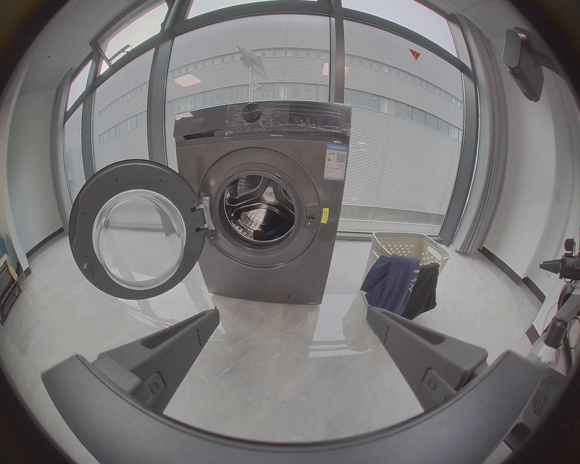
> Which is closer to where the photo was taken from, the surface at (365, 159) or the surface at (342, 306)?
the surface at (342, 306)
> what is distance of the surface at (365, 188) to the camera
Report lengths in millimetres.
1232 mm
> How far does the surface at (342, 306) sit from the surface at (365, 188) (millimetres)?
978 mm
> Estimate the camera's range to the surface at (357, 108). Report lengths in millimetres.
948 mm
> The surface at (357, 108) is how far from the surface at (365, 159) (millimetres)?
404 mm
> Between the surface at (184, 175) and the surface at (259, 274), what's closest to the camera?
the surface at (184, 175)
